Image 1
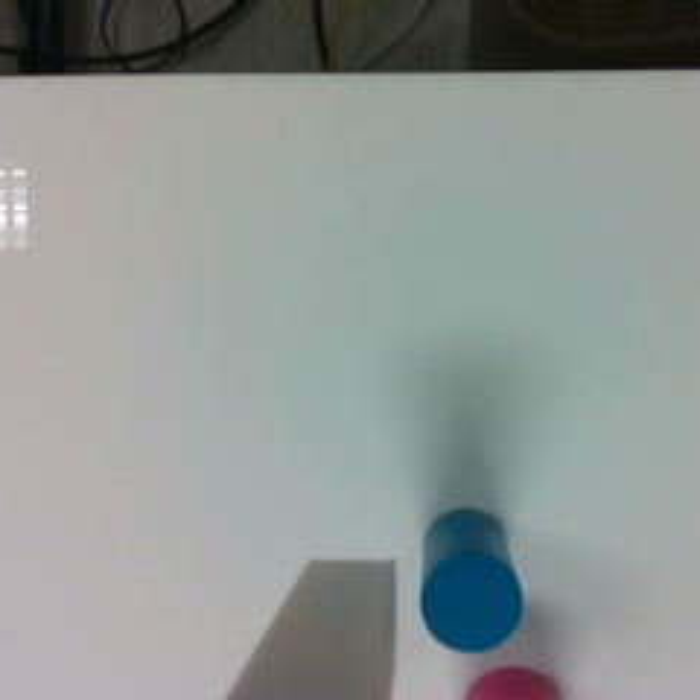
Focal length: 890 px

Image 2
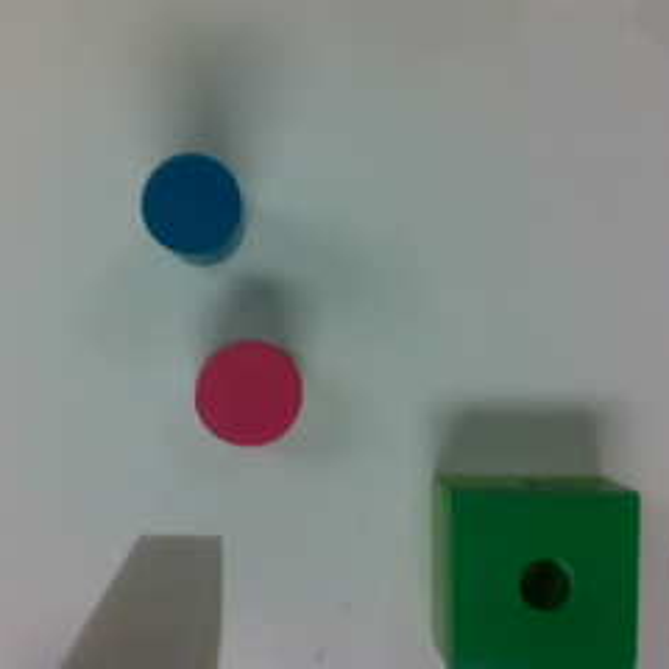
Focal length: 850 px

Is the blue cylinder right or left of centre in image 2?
Left
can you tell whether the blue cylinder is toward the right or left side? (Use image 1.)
Right
